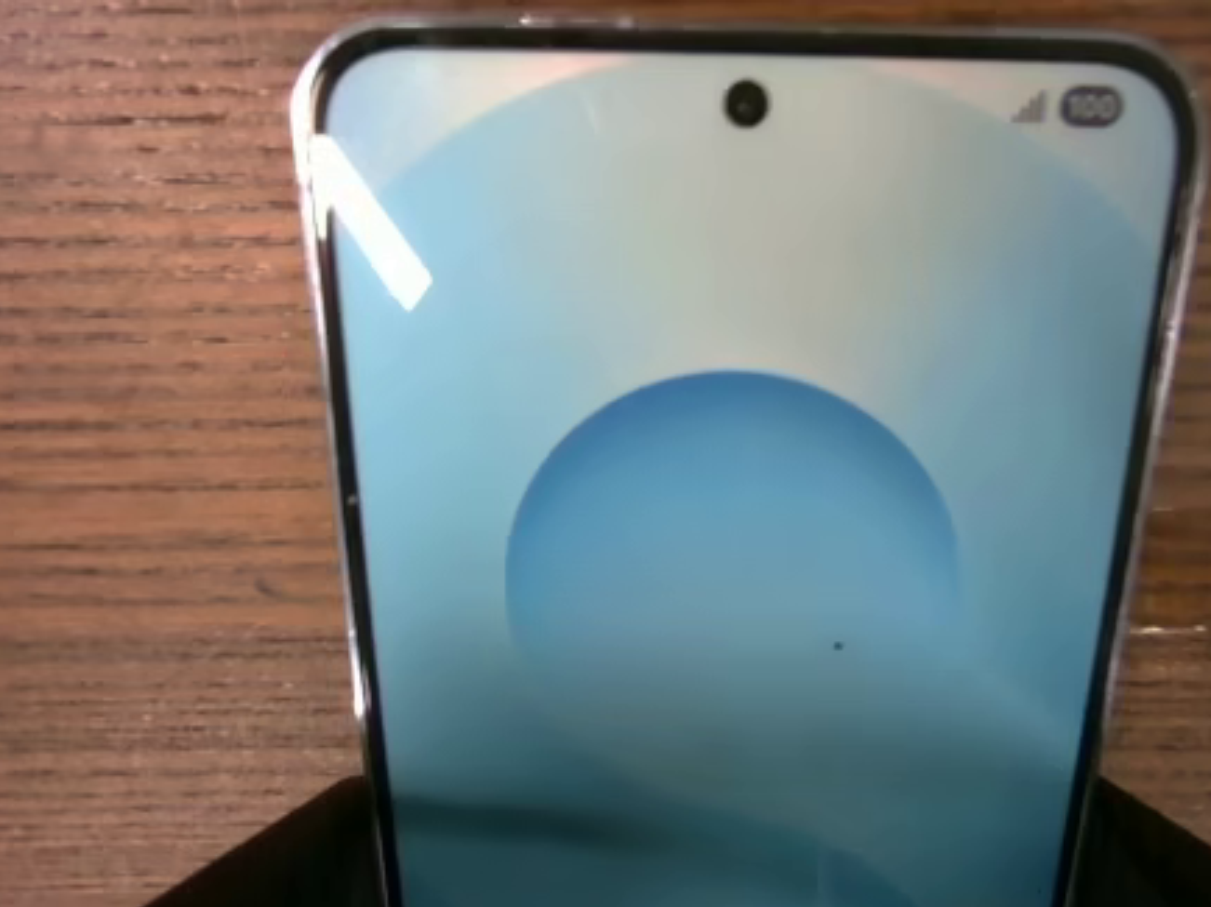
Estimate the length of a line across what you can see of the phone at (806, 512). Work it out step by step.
Real size ~ 7.4 cm
Opposite edges: (341, 512), (1139, 512)
Apparent size = 1139 - 341 = 798 px
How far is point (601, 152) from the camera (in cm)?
7.4
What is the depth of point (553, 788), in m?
0.089
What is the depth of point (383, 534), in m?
0.083
